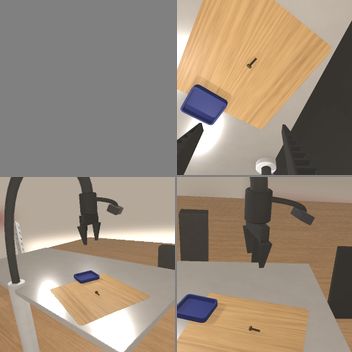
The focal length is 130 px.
How much farther off is the spot at pixel <346, 110> than the tray at <203, 105>?
a) 228 mm
b) 357 mm
a) 228 mm

How far into the scene is the bolt at <250, 64>, counting from the camera?
a) 342 mm
b) 1121 mm
c) 189 mm
d) 619 mm
a) 342 mm

Would you say the spot at pixel <212, 57> sits under 200 mm away from the camera?
a) No
b) Yes
a) No

distance from camera to the spot at pixel <190, 125>?
a) 900 mm
b) 445 mm
c) 1819 mm
b) 445 mm

Depth reading at the spot at pixel <192, 61>?
a) 341 mm
b) 595 mm
a) 341 mm

How far is the spot at pixel <346, 144> from me, looking through this camera?
a) 332 mm
b) 585 mm
b) 585 mm

